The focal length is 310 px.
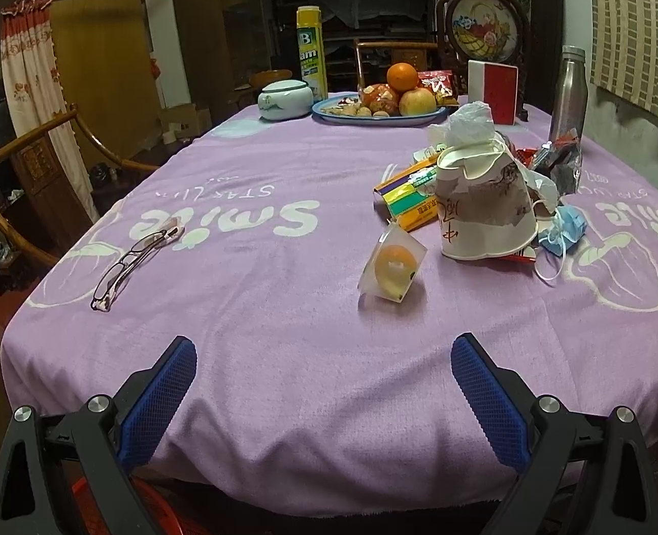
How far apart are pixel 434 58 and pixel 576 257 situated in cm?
157.3

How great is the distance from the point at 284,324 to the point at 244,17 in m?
3.221

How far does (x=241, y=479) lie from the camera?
137 mm

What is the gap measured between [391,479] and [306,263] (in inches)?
7.13

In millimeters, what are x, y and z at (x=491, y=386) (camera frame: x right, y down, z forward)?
(48, 36, 79)

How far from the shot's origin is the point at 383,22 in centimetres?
375.2

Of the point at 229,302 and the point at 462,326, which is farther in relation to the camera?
the point at 229,302

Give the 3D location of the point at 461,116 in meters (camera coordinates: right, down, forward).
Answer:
(0.099, -0.110, 0.198)

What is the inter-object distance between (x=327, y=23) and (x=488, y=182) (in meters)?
5.425

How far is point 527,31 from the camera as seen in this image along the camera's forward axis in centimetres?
50.5

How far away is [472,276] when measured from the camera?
233 millimetres

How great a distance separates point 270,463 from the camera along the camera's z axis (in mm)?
138

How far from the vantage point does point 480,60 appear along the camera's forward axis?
587 millimetres

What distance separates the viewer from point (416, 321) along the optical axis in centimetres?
20.5

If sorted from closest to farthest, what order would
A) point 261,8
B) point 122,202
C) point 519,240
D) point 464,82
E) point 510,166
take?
point 510,166 < point 519,240 < point 122,202 < point 464,82 < point 261,8

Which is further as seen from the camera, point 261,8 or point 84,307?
point 261,8

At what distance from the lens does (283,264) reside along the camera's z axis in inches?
10.43

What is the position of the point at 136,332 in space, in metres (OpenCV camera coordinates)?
(-0.146, 0.051, 0.202)

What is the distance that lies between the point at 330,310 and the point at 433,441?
0.116 meters

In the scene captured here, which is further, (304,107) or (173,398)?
(304,107)

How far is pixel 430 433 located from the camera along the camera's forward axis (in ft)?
0.451

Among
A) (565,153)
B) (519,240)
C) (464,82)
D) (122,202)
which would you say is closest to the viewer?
(519,240)

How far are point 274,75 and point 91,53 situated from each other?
1.367 meters
